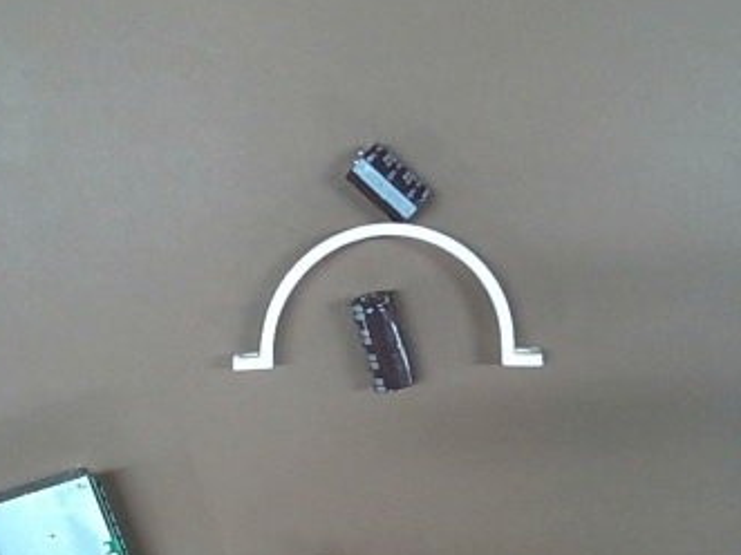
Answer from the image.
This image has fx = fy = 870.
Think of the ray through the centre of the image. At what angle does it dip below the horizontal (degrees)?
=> 85
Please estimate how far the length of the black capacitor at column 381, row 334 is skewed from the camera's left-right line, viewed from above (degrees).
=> 75
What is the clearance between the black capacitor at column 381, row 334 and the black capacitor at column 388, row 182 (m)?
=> 0.047
